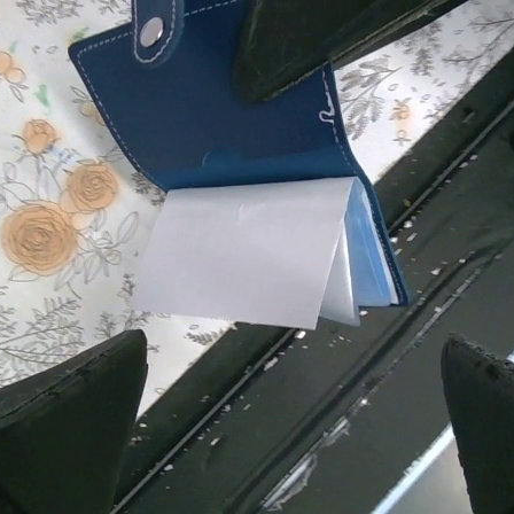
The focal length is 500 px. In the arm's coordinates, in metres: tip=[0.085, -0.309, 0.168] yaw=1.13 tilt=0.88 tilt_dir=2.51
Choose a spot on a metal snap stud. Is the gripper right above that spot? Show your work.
Metal snap stud: pixel (150, 31)
Where the gripper would land: (271, 330)
Gap right in the picture ≈ -0.041 m
Gap up in the picture ≈ 0.096 m
Picture right, in the arm's axes = (cos(yaw), sin(yaw)) = (cos(1.13), sin(1.13)) = (0.427, 0.904)
Picture up, in the arm's axes = (-sin(yaw), cos(yaw)) = (-0.904, 0.427)
Move = gap right × picture right + gap up × picture up = -0.041 × (0.427, 0.904) + 0.096 × (-0.904, 0.427) = (-0.104, 0.004) m
New position = tip + move = (0.085, -0.309) + (-0.104, 0.004) = (-0.019, -0.305) m
Distance to move = √((-0.104)² + 0.004²) = 0.104 m
Lined up (within 0.02 m)? 0.104 ≥ 0.02, so no
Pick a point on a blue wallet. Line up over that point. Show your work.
Blue wallet: pixel (252, 165)
Where the gripper would land: (271, 330)
Gap right in the picture ≈ -0.005 m
Gap up in the picture ≈ 0.064 m
Picture right, in the arm's axes = (cos(yaw), sin(yaw)) = (cos(1.13), sin(1.13)) = (0.427, 0.904)
Picture up, in the arm's axes = (-sin(yaw), cos(yaw)) = (-0.904, 0.427)
Move = gap right × picture right + gap up × picture up = -0.005 × (0.427, 0.904) + 0.064 × (-0.904, 0.427) = (-0.060, 0.023) m
New position = tip + move = (0.085, -0.309) + (-0.060, 0.023) = (0.025, -0.286) m
Distance to move = √((-0.060)² + 0.023²) = 0.064 m
Already lined up (within 0.02 m)? 0.064 ≥ 0.02, so no
